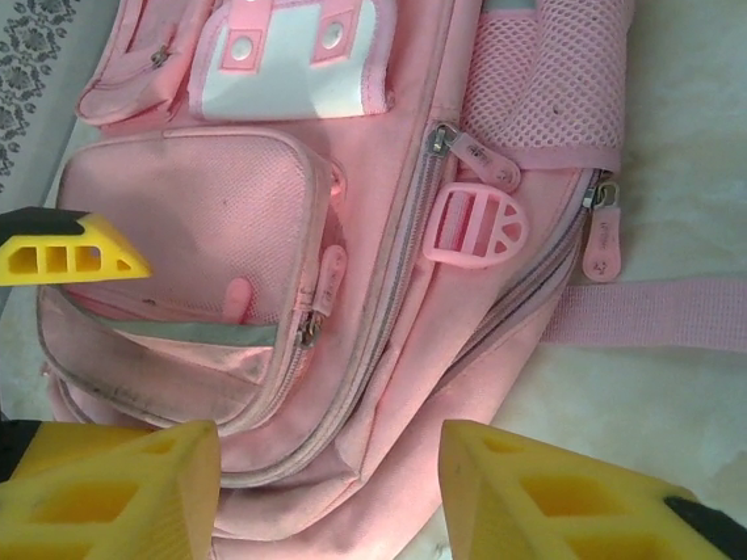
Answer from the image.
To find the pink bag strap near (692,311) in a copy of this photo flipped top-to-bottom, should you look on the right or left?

Right.

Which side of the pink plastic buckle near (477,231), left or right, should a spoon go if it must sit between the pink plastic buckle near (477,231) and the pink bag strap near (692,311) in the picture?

Right.

